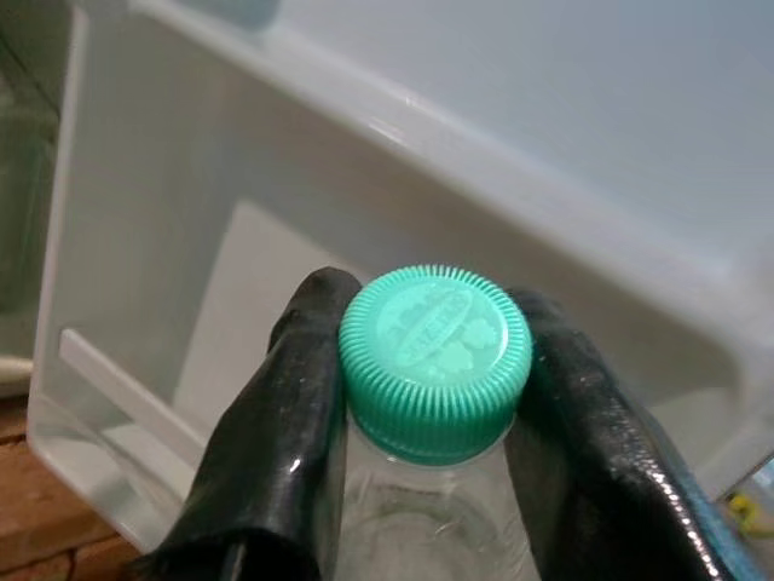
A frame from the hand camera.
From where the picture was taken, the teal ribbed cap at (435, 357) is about 0.072 metres away.
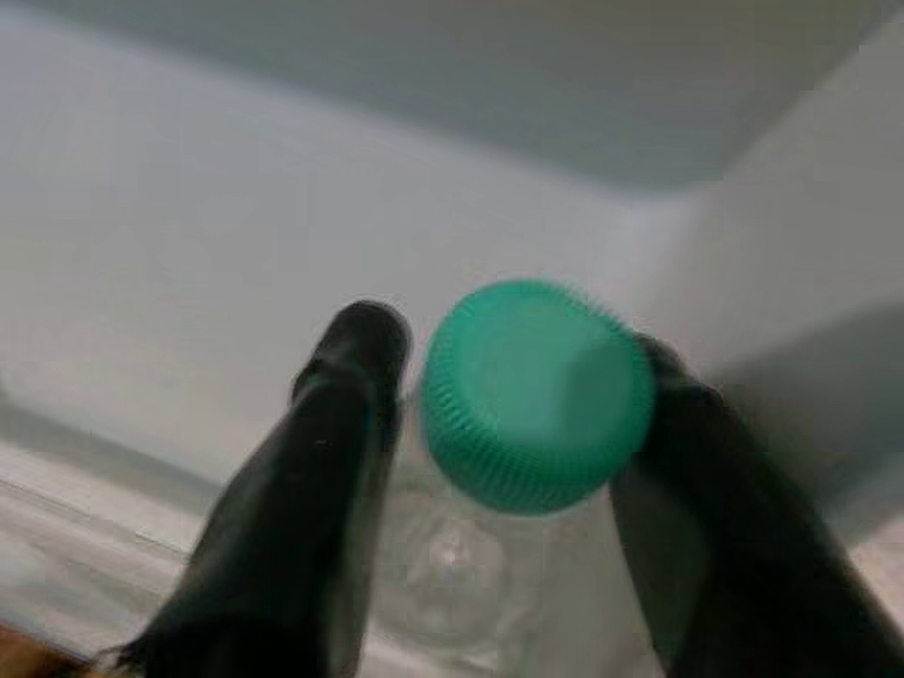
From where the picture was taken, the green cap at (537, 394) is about 0.075 metres away.
